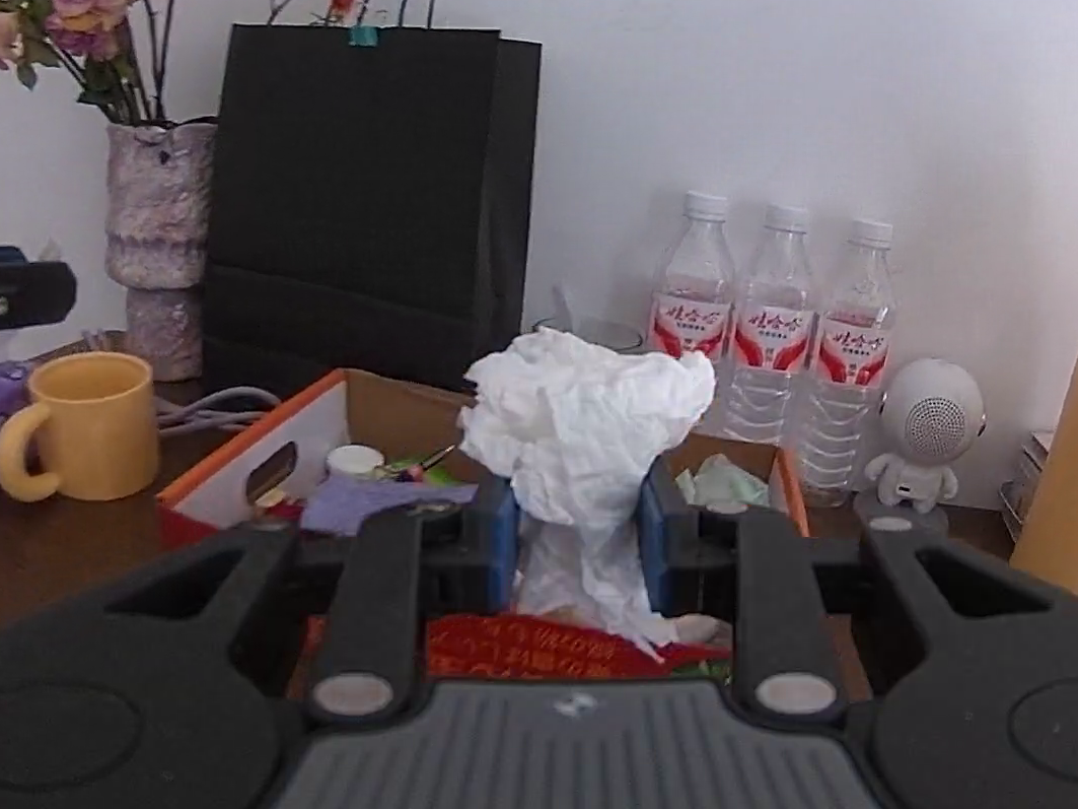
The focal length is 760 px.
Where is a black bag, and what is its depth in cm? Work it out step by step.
Location: (369, 219)
Opposite edges: (359, 368), (382, 29)
Size in pixels = √((382 − 359)² + (368 − 29)²) = 340 px
Physical size ≈ 26.0 cm
Depth = focal length × physical size / size in pixels = 760 × 26.0 / 340 = 58.1 cm
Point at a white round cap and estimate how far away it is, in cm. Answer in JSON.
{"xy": [702, 206], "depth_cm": 56.1}
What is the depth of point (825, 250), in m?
0.562
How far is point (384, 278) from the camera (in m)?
0.550
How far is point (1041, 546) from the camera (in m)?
0.408
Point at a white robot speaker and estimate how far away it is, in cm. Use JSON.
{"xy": [932, 412], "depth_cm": 51.4}
